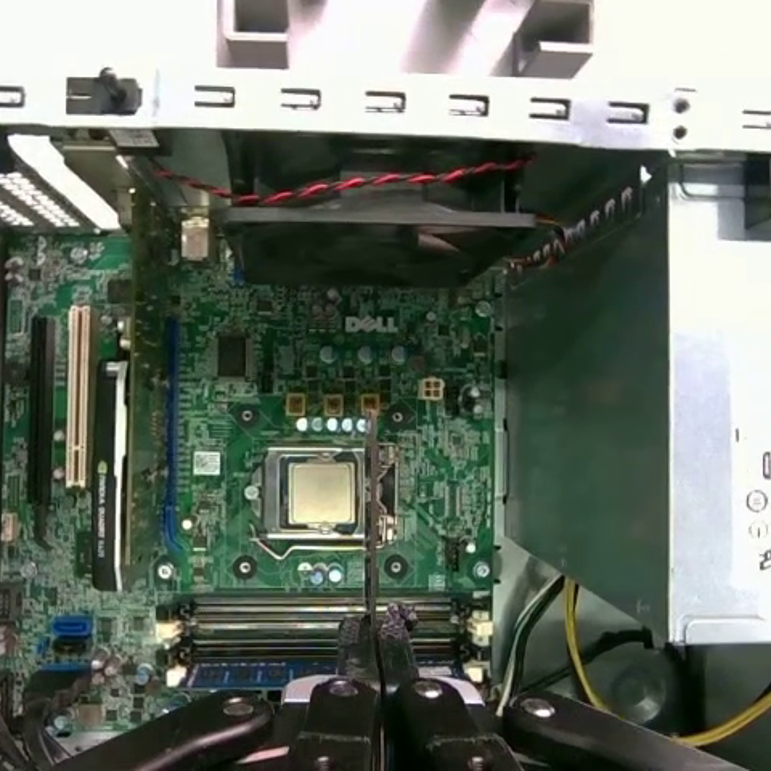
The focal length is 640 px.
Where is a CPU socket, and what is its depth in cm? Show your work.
Location: (312, 485)
Endpoints: (310, 447), (310, 540)
Apparent span = 540 - 447 = 93 px
Real span ≈ 4.6 cm
Distance from the camera = focal length × real span / apparent span = 640 × 4.6 / 93 = 31.7 cm
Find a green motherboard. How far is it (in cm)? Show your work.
Location: (191, 408)
Endpoints: (3, 462), (493, 482)
Apparent span = √((493 - 3)² + (482 - 462)²) = 490 px
Real span ≈ 24.3 cm
Distance from the camera = focal length × real span / apparent span = 640 × 24.3 / 490 = 31.7 cm
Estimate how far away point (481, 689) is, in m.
0.310
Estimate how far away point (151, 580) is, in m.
0.313
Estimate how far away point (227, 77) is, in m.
0.163
